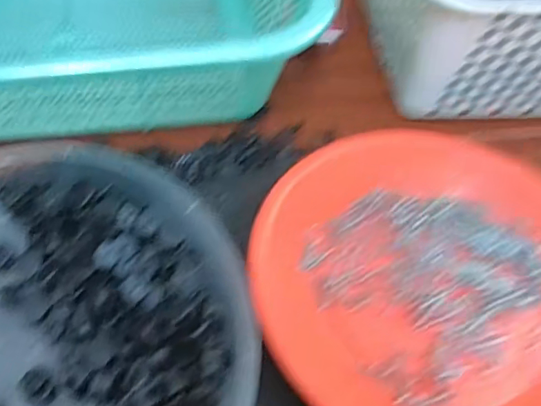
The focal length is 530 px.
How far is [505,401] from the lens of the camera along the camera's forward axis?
11.89 inches

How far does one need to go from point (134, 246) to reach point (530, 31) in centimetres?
26.8

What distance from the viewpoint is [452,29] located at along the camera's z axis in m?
0.35

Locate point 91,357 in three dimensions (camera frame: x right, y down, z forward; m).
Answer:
(-0.096, 0.083, 0.275)

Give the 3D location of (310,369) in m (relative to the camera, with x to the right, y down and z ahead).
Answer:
(0.017, 0.082, 0.280)

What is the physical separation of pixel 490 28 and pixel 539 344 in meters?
0.18

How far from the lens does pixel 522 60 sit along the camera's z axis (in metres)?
0.37

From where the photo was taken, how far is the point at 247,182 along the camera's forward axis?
14.43 inches

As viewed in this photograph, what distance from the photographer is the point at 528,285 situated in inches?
13.08

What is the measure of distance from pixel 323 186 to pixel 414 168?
0.06 m

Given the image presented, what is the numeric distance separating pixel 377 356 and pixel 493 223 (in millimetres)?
112

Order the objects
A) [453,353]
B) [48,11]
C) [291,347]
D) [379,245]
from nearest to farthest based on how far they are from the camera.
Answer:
[291,347], [453,353], [379,245], [48,11]

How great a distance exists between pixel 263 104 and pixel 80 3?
8.83 inches

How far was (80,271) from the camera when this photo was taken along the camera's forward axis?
11.50 inches

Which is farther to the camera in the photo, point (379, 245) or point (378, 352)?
point (379, 245)

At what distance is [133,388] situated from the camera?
26.8 centimetres

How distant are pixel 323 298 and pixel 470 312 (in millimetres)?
78

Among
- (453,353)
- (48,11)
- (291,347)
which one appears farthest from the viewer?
(48,11)

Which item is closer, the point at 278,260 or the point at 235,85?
the point at 278,260

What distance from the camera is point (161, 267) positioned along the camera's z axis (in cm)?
29.5

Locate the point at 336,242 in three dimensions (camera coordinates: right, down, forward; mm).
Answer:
(37, 23, 339)

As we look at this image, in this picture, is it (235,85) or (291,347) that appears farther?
(235,85)

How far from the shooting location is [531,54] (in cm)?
36.8
